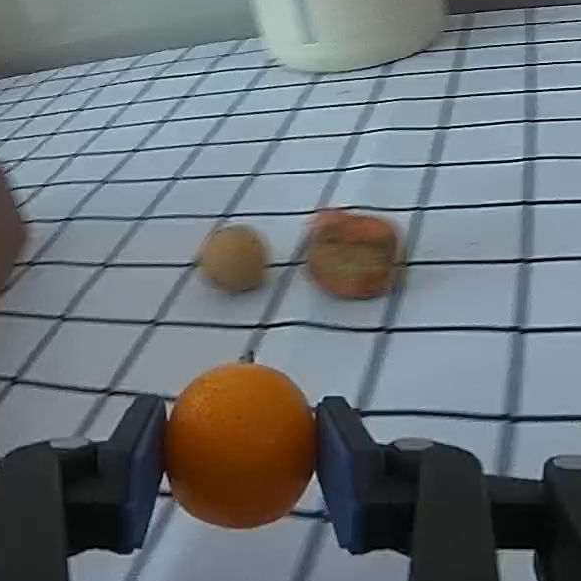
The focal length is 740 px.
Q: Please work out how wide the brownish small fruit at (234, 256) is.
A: 2.8 centimetres.
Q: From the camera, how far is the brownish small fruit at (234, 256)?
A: 29.0 centimetres.
